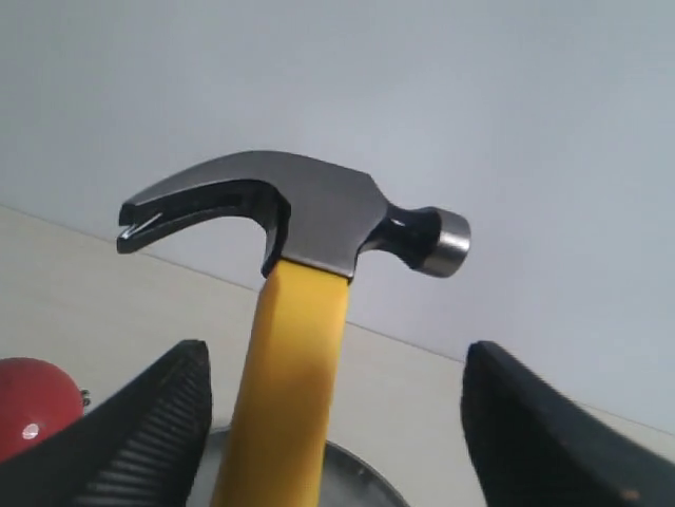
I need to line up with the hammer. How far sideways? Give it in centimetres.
left by 1.4 cm
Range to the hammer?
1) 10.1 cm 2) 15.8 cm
1
